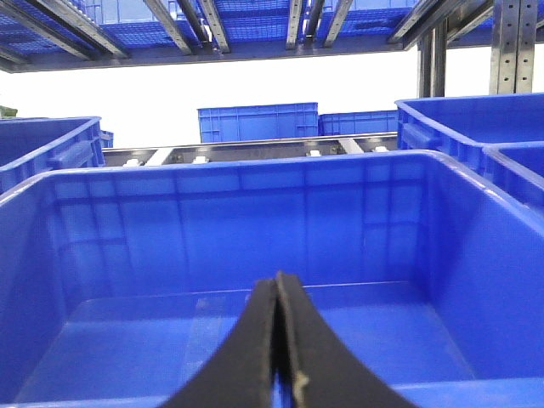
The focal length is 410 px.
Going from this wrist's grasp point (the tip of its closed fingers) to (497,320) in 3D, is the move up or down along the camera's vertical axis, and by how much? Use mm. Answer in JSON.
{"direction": "down", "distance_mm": 65}

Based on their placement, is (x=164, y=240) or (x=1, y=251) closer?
(x=1, y=251)

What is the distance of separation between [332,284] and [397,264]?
77 mm

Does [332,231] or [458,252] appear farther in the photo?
[332,231]

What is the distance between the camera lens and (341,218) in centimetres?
45.5

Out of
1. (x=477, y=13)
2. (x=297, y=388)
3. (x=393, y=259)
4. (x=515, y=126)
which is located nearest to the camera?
(x=297, y=388)

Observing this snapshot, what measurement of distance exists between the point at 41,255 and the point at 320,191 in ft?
0.938

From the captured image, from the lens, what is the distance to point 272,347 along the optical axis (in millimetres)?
86

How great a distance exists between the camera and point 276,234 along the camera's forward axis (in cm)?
45.9

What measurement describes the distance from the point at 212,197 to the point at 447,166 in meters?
0.236

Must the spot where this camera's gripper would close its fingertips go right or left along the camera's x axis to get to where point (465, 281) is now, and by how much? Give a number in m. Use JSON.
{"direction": "right", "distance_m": 0.168}

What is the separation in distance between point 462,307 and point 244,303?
22.2cm

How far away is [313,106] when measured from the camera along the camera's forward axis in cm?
138.5

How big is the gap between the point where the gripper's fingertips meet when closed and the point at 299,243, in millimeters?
348

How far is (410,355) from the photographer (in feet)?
1.259

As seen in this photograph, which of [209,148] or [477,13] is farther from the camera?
[477,13]

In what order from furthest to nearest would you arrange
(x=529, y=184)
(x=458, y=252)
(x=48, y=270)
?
(x=48, y=270), (x=458, y=252), (x=529, y=184)

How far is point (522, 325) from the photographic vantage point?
292 millimetres

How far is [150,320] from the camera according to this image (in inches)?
17.65

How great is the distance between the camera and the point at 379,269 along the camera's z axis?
0.479 metres

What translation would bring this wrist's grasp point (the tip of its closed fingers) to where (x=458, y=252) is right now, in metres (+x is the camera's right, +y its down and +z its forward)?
(0.167, 0.021, 0.265)

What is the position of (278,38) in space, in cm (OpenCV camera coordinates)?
(1.4, -67.8, 181.4)

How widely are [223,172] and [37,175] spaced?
0.188 m

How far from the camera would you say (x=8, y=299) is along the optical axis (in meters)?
0.359

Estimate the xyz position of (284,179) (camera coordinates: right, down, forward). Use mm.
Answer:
(10, -16, 436)

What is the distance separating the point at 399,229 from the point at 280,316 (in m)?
0.392

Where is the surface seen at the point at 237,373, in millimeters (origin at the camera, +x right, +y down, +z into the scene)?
(-6, 30, 71)
